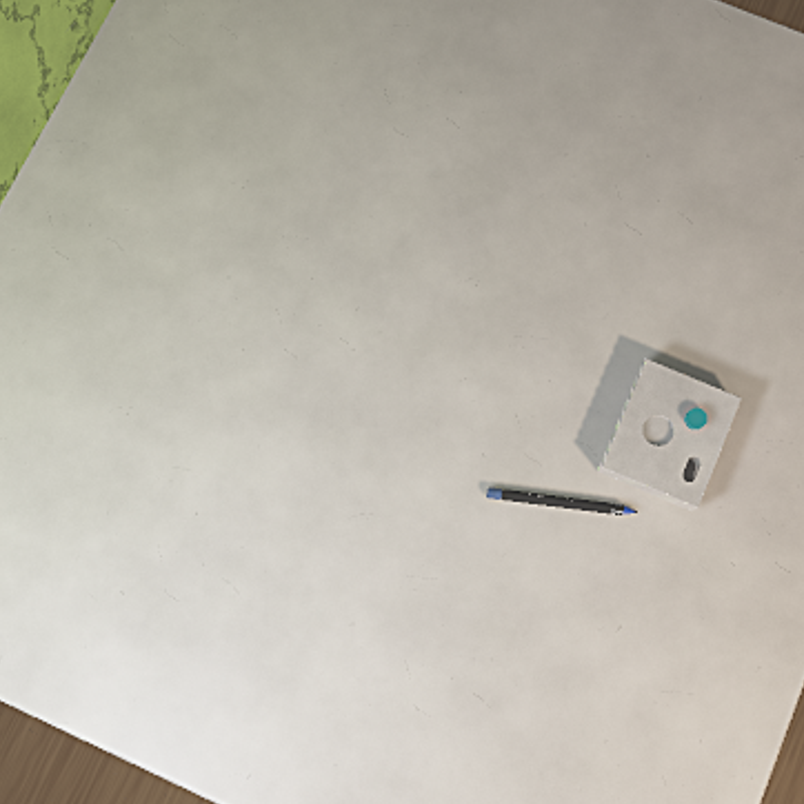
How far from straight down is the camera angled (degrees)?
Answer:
13
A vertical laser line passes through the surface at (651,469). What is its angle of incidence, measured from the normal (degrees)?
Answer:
0
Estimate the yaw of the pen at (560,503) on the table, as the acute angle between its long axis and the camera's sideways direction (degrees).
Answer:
8
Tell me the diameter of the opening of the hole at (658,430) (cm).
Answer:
2.2
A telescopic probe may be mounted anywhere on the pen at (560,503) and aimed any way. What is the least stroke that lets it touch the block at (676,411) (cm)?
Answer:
1.6
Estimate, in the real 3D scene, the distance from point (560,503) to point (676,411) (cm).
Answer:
10.4
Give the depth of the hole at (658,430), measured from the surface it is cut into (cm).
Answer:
0.4
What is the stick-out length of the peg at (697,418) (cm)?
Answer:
0.7
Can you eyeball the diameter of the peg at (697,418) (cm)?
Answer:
1.5
